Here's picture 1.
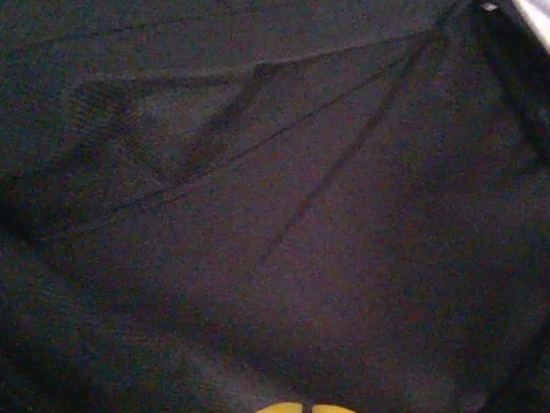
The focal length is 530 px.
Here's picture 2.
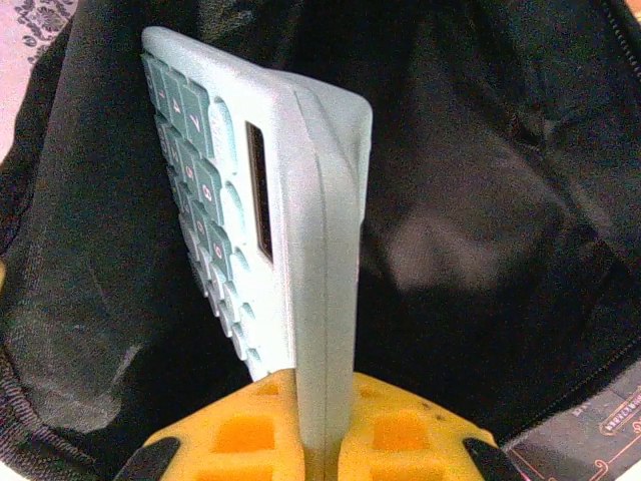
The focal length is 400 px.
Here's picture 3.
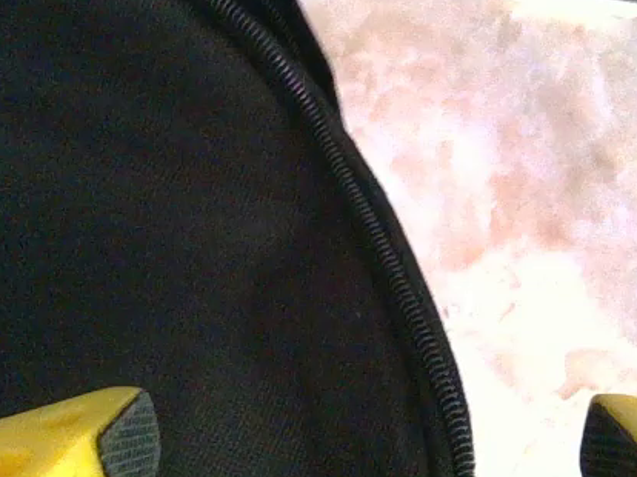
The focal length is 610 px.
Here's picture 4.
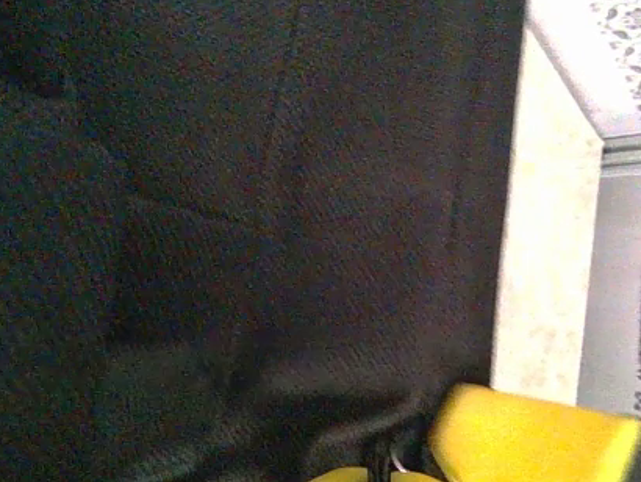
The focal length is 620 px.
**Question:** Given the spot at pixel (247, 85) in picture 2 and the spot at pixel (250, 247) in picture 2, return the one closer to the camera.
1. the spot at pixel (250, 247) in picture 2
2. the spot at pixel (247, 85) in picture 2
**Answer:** 2

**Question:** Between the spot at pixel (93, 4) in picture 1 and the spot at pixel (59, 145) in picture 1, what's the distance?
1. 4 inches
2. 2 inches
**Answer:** 2

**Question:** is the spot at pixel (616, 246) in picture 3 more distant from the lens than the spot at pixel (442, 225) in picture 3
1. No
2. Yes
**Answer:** 2

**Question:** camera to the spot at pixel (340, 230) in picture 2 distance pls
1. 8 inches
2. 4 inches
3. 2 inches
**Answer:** 3

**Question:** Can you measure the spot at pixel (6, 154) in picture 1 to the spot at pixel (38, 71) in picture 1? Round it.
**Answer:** 1 inch

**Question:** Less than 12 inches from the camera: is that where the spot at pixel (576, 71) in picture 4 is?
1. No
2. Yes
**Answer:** 1

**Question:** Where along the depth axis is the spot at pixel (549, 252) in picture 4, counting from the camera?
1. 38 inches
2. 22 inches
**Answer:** 2

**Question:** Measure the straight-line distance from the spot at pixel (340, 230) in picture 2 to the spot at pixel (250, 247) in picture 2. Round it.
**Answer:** 2 inches

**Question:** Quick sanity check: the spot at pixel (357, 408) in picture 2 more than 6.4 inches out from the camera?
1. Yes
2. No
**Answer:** 2

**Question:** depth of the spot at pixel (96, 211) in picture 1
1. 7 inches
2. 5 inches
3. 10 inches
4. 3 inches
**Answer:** 1

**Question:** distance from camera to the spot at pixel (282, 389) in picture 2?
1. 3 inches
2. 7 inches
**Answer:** 1

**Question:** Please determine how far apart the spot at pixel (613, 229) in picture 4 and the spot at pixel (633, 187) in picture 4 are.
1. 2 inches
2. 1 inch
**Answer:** 1

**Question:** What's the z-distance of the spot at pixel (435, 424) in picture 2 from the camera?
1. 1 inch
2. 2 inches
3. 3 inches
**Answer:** 3

